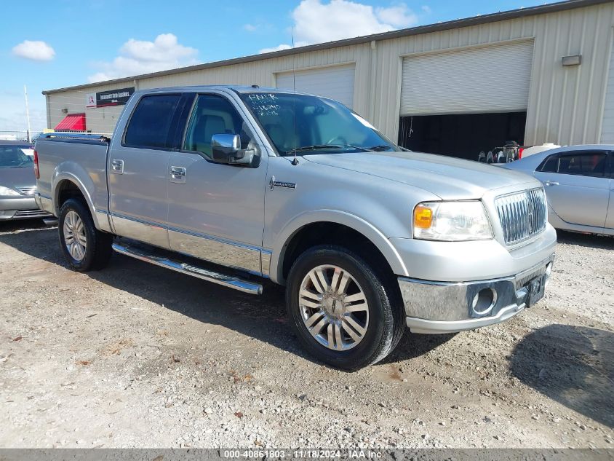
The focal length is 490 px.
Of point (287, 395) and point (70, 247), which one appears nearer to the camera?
point (287, 395)

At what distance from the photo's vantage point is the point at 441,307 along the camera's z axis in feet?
9.60

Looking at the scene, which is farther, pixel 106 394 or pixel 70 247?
pixel 70 247

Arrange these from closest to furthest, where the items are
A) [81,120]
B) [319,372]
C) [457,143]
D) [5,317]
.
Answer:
[319,372]
[5,317]
[457,143]
[81,120]

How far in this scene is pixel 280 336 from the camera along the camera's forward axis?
3.98 m

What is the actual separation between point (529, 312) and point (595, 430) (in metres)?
1.87

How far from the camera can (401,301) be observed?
3.13 m

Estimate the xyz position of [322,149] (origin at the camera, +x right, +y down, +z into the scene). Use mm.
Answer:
(125, -644, 3912)

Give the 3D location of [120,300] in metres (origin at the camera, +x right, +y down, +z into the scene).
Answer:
(-1.84, 0.69, 4.85)

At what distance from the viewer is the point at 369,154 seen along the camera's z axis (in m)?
3.94

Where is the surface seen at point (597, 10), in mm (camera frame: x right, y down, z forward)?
(6489, -4905, 10940)

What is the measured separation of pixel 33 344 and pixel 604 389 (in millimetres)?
4095

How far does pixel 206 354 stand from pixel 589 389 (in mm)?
2616

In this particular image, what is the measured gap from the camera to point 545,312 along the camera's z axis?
4549 millimetres

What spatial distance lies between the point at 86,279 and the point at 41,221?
460 centimetres

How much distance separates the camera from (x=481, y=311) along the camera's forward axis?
2.99m

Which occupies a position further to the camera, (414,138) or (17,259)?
(414,138)

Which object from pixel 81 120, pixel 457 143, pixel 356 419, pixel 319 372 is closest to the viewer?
pixel 356 419

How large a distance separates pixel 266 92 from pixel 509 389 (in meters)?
3.04

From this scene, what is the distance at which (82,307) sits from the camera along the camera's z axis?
463cm

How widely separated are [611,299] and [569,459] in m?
3.04

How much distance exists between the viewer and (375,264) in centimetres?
319

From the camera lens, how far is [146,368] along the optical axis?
11.2 feet
